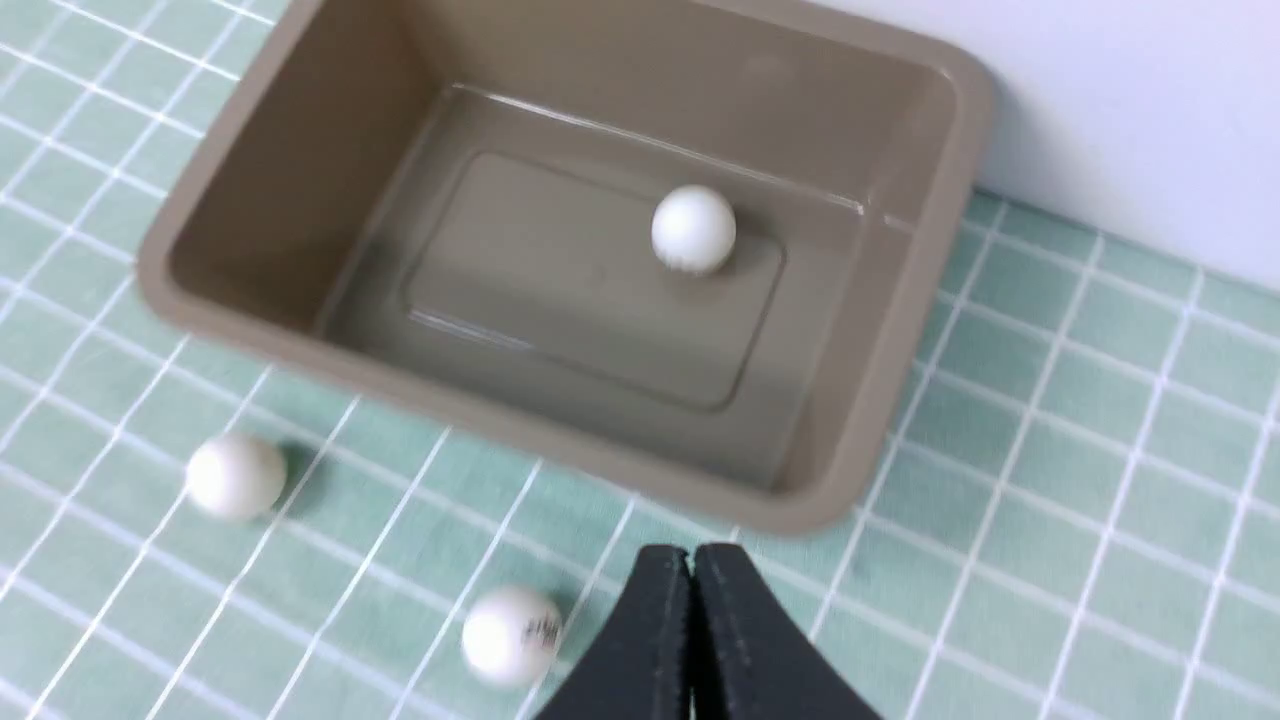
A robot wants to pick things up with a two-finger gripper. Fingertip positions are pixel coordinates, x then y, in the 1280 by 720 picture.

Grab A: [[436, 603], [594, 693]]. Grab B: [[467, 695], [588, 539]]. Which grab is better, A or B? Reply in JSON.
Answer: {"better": "A", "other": "blocked"}

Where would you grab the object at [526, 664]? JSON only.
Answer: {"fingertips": [[485, 706], [551, 571]]}

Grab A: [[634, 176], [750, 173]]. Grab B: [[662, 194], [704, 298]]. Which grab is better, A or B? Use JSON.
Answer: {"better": "B", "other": "misses"}

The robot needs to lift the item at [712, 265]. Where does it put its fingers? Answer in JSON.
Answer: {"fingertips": [[634, 243], [753, 239]]}

